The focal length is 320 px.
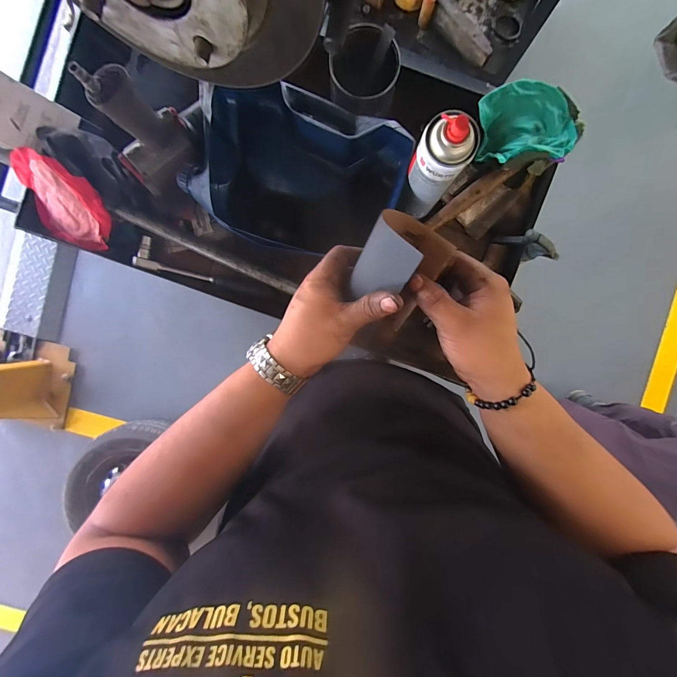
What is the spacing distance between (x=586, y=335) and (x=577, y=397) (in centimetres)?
52.7

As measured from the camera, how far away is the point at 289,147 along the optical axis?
0.543 meters

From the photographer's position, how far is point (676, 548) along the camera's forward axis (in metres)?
0.278

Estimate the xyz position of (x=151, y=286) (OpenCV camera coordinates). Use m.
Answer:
(-0.754, -0.210, 1.296)

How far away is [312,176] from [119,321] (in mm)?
1208

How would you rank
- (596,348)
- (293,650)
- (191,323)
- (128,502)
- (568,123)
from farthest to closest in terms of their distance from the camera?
(596,348), (191,323), (568,123), (128,502), (293,650)

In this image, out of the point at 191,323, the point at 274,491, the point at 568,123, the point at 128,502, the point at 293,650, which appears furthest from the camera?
the point at 191,323

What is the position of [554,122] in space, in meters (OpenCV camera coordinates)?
(0.338, -0.338, 0.504)

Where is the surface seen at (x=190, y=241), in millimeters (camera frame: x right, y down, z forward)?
(-240, -157, 522)

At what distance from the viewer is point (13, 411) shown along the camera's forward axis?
1308 mm

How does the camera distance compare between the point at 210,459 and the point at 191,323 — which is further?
the point at 191,323

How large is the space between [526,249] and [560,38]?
1.447 m

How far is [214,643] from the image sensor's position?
0.150m

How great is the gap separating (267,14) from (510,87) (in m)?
0.445

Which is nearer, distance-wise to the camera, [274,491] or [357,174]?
[274,491]

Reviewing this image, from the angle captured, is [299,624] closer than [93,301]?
Yes

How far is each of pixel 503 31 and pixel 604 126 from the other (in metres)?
0.659

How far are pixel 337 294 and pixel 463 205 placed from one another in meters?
0.361

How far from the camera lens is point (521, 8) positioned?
1.215m

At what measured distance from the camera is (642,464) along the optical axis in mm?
826

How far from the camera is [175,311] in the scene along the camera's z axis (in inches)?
52.36

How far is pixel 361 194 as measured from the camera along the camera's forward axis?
23.43 inches

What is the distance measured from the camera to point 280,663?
14.4cm
